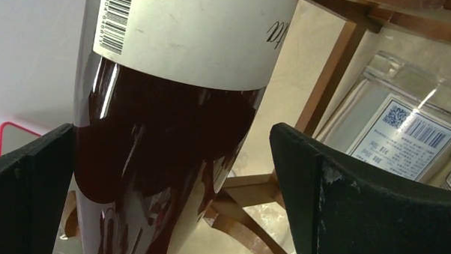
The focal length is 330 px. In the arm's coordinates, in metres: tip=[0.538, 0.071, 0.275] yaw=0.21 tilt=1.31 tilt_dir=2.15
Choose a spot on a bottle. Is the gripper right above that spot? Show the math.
Bottle: pixel (191, 61)
Where the gripper would land: (356, 145)
Error right in the image ≈ 0.050 m (measured in the arm's xy plane; from this camera angle, the point appears left of the landing spot)
Error up in the image ≈ 0.014 m
Image right, in the arm's axes = (cos(yaw), sin(yaw)) = (cos(0.21), sin(0.21)) = (0.978, 0.208)
Image up, in the arm's axes = (-sin(yaw), cos(yaw)) = (-0.208, 0.978)
Move = error right · image right + error up · image up = 0.050 · (0.978, 0.208) + 0.014 · (-0.208, 0.978) = (0.046, 0.024) m
New position = tip + move = (0.538, 0.071) + (0.046, 0.024) = (0.584, 0.095) m
Distance to move = √(0.046² + 0.024²) = 0.052 m
Lined up (within 0.02 m)? 0.052 ≥ 0.02, so no
